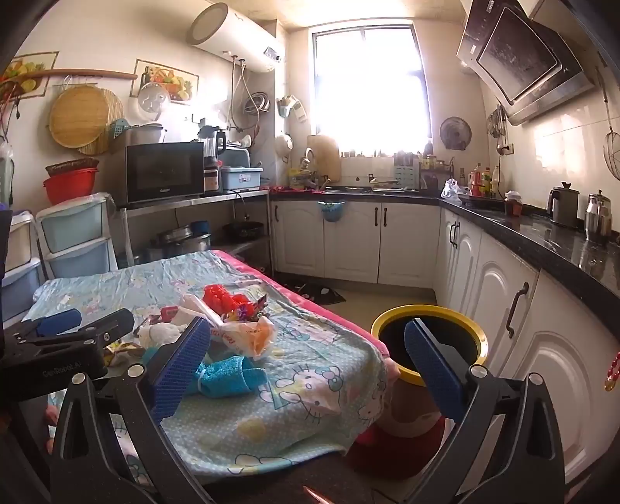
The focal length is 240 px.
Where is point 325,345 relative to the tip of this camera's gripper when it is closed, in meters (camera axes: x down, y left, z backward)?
(0.114, -0.027, -0.240)

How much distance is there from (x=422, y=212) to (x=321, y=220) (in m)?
0.719

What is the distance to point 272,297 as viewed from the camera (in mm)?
543

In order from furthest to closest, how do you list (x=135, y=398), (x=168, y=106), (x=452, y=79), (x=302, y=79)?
(x=302, y=79) → (x=452, y=79) → (x=168, y=106) → (x=135, y=398)

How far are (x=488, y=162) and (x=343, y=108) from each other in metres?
1.472

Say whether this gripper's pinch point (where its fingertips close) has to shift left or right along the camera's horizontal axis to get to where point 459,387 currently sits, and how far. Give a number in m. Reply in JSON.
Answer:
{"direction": "right", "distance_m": 0.052}

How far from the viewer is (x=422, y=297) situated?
61.80 inches

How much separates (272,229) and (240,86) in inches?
53.96

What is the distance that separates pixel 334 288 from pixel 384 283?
402 mm

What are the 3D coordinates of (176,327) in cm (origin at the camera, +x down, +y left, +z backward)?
(9.9, 17.8, -27.6)

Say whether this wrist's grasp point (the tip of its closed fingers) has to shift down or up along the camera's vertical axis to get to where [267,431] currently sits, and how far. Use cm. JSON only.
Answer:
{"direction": "down", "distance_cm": 16.6}

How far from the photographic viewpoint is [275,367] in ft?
1.049

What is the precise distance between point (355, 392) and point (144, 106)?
1.700 m

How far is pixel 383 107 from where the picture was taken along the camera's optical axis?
186.7cm

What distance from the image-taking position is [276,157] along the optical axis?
2.015m

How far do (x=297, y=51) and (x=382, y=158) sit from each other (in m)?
1.554

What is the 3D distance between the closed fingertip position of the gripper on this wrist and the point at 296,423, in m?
0.199

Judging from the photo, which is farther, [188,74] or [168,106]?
[188,74]

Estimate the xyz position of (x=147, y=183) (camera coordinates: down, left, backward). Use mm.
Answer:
(-307, 703, -832)

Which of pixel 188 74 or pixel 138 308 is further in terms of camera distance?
pixel 188 74

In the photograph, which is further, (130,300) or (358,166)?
(358,166)

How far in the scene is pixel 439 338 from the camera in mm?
519

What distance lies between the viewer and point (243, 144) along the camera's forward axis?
5.525 ft

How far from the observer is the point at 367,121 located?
1956mm

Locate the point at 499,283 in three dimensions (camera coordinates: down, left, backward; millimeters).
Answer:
(75, -490, -460)

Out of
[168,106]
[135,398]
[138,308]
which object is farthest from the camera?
[168,106]

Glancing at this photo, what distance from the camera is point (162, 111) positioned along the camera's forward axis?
1073 millimetres
